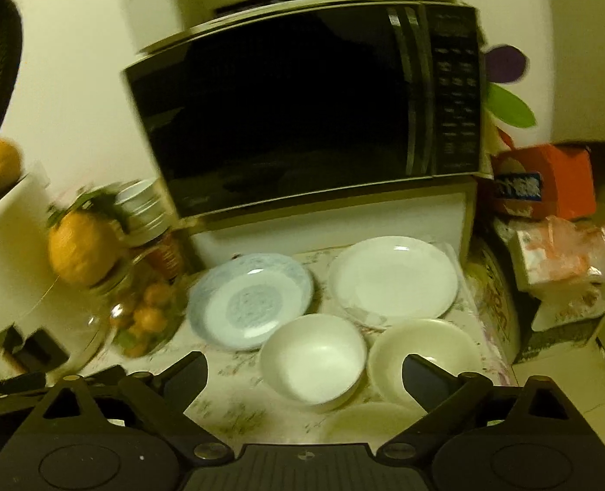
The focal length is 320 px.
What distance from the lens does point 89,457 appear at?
41mm

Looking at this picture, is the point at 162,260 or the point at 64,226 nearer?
the point at 64,226

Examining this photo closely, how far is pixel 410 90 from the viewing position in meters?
0.389

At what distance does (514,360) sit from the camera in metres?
0.623

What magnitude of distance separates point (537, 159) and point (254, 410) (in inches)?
24.51

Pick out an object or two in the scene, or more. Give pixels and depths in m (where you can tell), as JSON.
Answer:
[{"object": "cream bowl", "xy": [428, 354]}, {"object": "white plate", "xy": [393, 280], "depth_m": 0.462}, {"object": "white bowl", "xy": [314, 360], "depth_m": 0.366}, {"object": "black microwave", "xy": [305, 107], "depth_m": 0.414}, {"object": "blue-patterned plate", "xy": [252, 299], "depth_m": 0.479}]

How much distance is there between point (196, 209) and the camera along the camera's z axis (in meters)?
0.490

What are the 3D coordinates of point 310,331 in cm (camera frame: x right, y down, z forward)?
(0.9, 10.1, 37.3)

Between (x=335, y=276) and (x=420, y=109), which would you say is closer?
(x=420, y=109)

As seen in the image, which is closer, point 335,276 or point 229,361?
point 229,361

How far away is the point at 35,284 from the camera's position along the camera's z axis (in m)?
0.340

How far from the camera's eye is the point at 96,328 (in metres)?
0.427

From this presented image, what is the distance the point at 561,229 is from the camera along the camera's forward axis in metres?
0.430

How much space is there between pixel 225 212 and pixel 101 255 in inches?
9.10

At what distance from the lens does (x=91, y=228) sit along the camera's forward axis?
0.331m

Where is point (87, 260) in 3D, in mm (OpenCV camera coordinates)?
(-259, 11, 325)

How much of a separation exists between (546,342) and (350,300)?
0.547 meters

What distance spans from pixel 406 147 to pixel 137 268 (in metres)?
0.421
